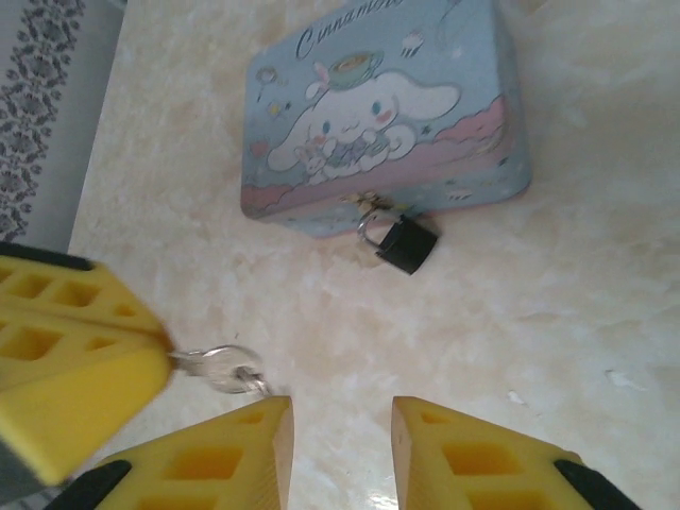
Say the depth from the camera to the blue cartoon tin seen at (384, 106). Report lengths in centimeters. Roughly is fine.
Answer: 23 cm
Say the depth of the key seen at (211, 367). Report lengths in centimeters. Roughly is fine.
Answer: 11 cm
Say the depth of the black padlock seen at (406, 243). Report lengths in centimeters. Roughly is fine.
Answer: 27 cm
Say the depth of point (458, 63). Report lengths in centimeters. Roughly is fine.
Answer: 21 cm
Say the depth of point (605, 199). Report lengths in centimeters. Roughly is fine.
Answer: 23 cm
